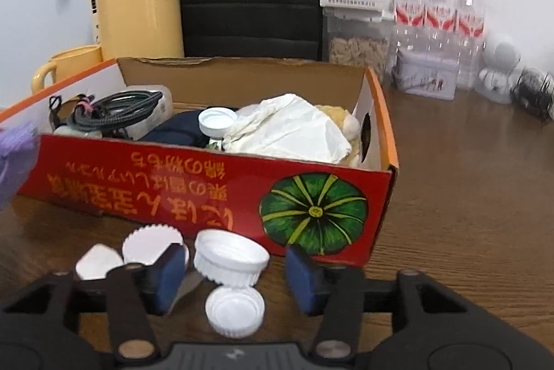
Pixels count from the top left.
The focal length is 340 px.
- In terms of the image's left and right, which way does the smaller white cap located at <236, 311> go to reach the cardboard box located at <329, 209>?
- right
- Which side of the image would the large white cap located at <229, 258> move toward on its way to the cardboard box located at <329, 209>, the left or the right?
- right
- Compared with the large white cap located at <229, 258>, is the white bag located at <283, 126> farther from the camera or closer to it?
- farther
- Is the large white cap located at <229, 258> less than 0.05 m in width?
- yes
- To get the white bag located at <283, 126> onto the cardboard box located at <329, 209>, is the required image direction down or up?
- down
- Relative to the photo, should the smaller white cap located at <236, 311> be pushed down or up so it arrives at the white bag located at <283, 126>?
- up
